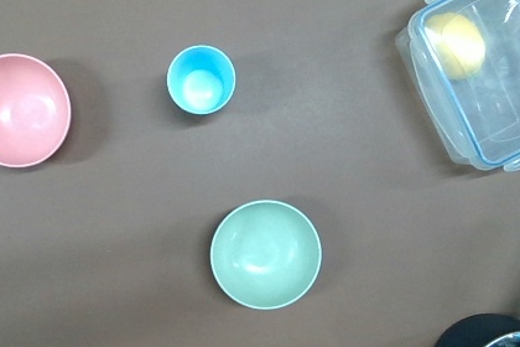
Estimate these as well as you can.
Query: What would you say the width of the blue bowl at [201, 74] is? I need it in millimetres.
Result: 81 mm
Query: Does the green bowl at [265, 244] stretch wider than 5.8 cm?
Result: yes
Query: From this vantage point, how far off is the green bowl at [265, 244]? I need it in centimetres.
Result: 63.7 cm
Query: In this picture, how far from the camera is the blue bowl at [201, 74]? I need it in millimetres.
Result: 618 mm
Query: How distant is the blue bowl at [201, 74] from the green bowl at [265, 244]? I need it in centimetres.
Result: 23.7 cm
